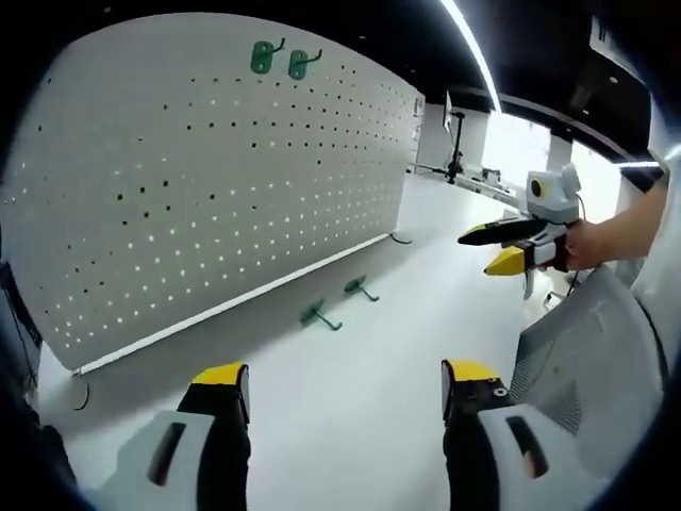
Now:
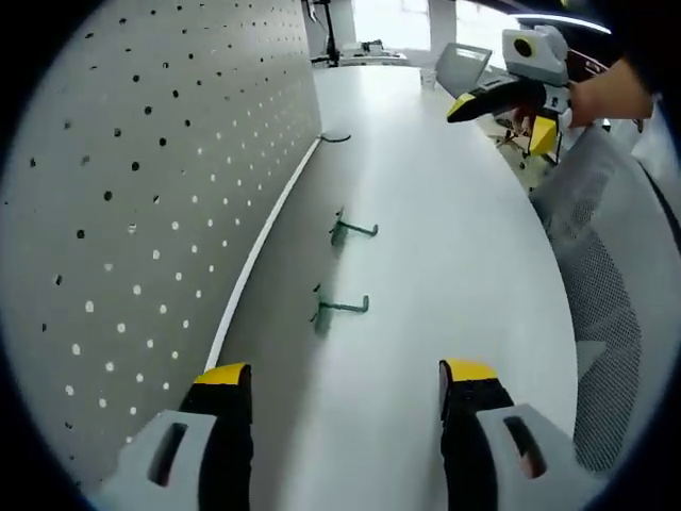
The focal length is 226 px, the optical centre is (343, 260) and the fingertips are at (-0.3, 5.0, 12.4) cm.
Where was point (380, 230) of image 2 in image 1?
[379, 300]
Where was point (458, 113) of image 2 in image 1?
[467, 237]
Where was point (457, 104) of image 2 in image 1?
[469, 231]
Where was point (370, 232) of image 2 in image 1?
[372, 298]
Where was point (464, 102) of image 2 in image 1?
[475, 230]
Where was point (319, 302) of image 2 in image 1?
[313, 309]
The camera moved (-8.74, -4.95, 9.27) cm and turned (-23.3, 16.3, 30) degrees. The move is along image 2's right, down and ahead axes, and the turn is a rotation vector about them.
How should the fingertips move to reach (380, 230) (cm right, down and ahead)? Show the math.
Same point in image 1: (379, 300)
Lens distortion: small
Without the rotation = (379, 300) rotated by (23.3, -16.3, -30) degrees = (307, 204)
Shift in x = 307 - 380 = -73 px
Pixels from centre = 307 - 343 = -36 px
Depth = (focal length * move right - pixels from centre * move ahead) / shift = (226 * (-8.74) - (-36) * 9.27) / (-73) = (-1975.24 - (-333.72)) / (-73) = -1641.52 / (-73) = 22.5 cm
Right of the camera = (x - centre x) * depth / focal length = (380 - 343) * 22.5 / 226 = 3.7 cm
Down from the camera = (y - centre y) * depth / focal length = (230 - 260) * 22.5 / 226 = -3.0 cm
From the fingertips = (right, down, depth) - fingertips = (3.7, -3.0, 22.5) - (-0.3, 5.0, 12.4) = (4.0, -8.0, 10.1) cm
Between the fingers? no
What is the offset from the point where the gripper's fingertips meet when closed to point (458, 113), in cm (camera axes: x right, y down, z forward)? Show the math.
Same point in image 1: (467, 237)
Lens distortion: too large to triangulate
Estimated depth: about 18.0 cm
Right of the camera: about 12.3 cm
Down from the camera: about -15.7 cm
From the fingertips = (right, down, depth) - fingertips = (12.3, -15.7, 18.0) - (-0.3, 5.0, 12.4) = (12.6, -20.7, 5.6) cm
Between the fingers? no
